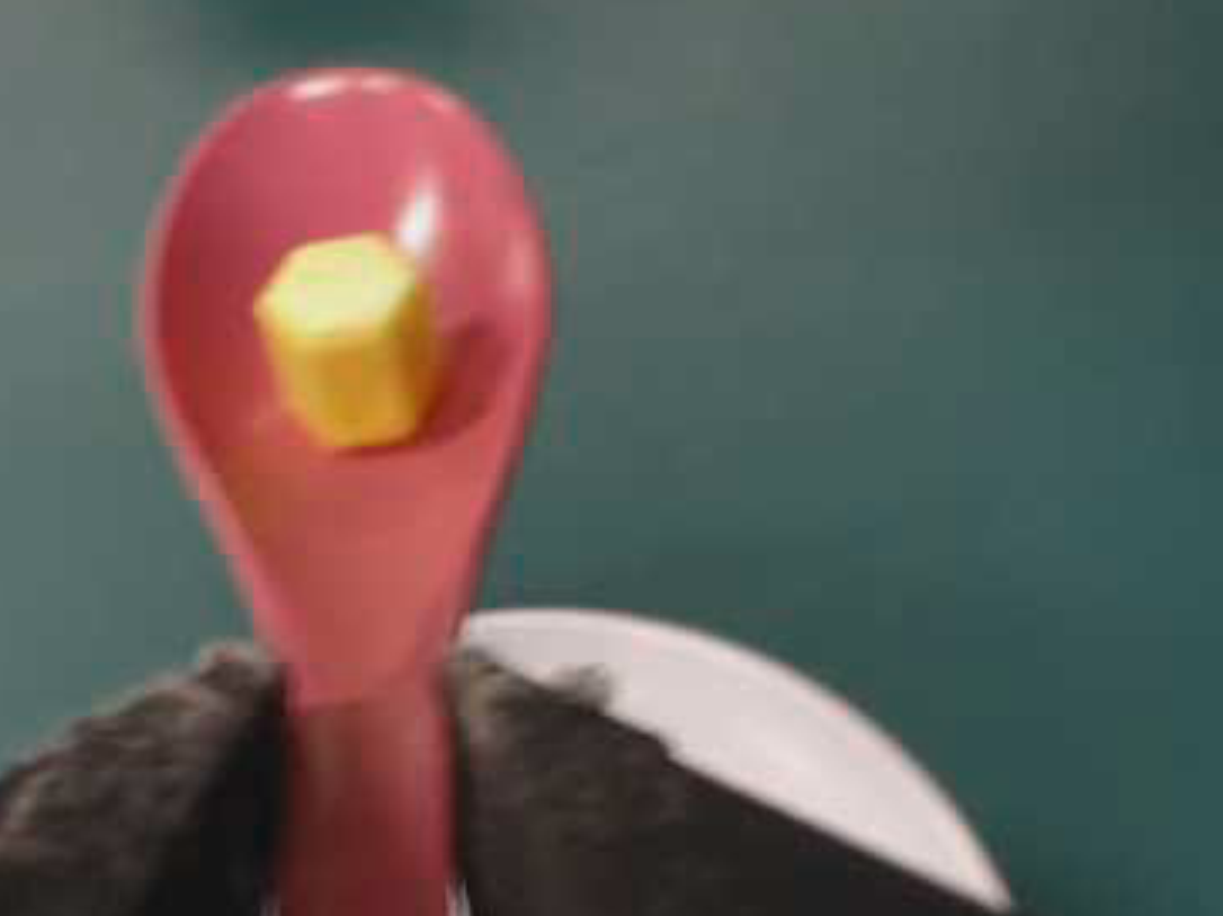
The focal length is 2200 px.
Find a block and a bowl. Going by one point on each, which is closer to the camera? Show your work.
Block: pixel (342, 343), depth: about 18.8 cm
Bowl: pixel (788, 741), depth: about 35.9 cm
Comparison: 18.8 < 35.9
Answer: block
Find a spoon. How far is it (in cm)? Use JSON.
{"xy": [342, 444], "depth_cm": 19.7}
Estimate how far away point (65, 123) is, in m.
0.536
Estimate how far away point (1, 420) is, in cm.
48.7
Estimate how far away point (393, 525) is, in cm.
18.6
